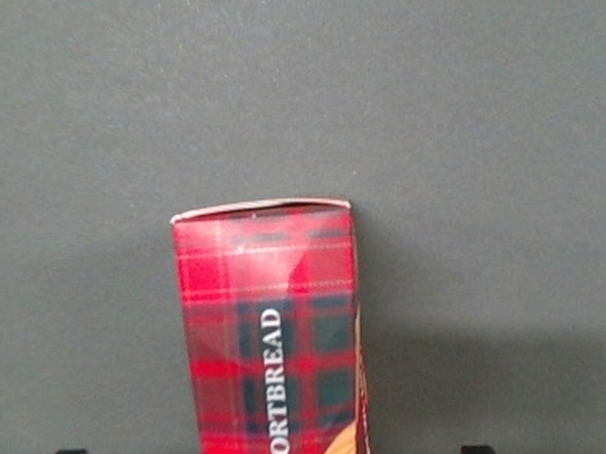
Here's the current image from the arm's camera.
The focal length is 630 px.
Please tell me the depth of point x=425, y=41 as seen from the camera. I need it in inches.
9.4 inches
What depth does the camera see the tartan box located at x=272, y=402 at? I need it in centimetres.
14.4 centimetres
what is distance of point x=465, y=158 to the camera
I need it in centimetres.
23.9 centimetres
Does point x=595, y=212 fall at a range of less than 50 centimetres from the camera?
yes
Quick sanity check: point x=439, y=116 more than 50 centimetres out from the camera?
no
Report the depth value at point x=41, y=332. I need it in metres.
0.247 metres
